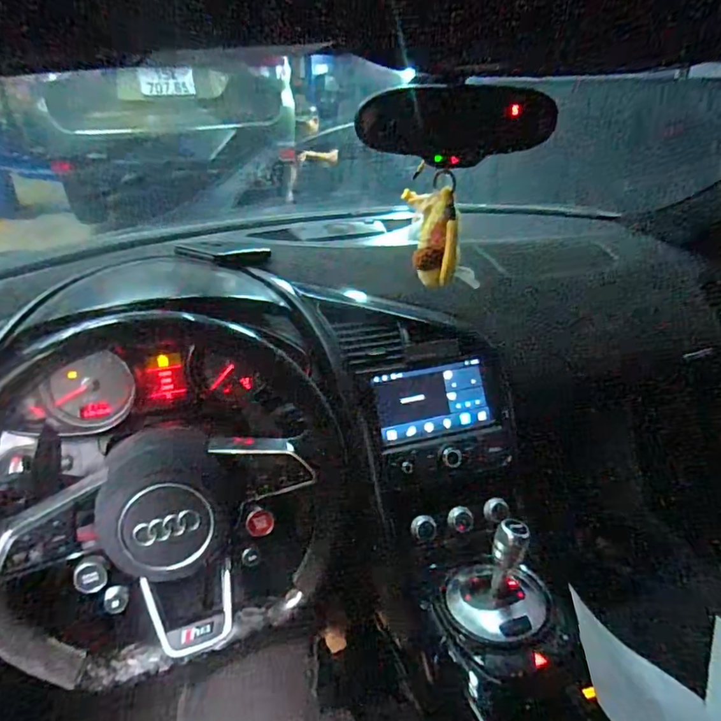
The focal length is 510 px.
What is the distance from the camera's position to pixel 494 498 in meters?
0.736

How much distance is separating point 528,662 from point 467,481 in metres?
0.236

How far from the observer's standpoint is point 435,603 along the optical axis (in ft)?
2.138

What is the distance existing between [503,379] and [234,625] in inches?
19.35

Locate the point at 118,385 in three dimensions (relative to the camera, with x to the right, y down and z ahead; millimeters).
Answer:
(-310, 32, 648)

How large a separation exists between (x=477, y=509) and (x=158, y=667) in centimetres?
44.7

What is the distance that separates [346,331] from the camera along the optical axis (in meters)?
0.761

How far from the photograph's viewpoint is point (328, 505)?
2.281 feet

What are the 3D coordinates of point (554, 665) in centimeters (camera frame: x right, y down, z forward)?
(21.5, 33.9, 56.1)

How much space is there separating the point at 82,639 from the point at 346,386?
41.8 cm

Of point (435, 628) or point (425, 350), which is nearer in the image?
point (435, 628)

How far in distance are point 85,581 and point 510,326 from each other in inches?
25.21

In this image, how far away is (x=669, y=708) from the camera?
2.033 ft

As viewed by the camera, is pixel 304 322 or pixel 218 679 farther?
pixel 304 322

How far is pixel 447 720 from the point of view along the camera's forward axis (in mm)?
587

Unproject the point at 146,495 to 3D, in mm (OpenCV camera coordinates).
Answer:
(-196, 124, 464)

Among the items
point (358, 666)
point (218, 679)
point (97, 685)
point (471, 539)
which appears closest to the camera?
point (97, 685)

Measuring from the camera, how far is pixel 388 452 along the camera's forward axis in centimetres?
72.6

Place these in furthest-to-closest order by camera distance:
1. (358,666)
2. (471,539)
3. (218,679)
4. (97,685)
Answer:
(471,539)
(358,666)
(218,679)
(97,685)

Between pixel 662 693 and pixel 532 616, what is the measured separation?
0.682 feet

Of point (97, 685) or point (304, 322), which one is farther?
point (304, 322)

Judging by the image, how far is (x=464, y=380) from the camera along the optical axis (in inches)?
30.44

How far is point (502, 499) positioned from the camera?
0.734 metres
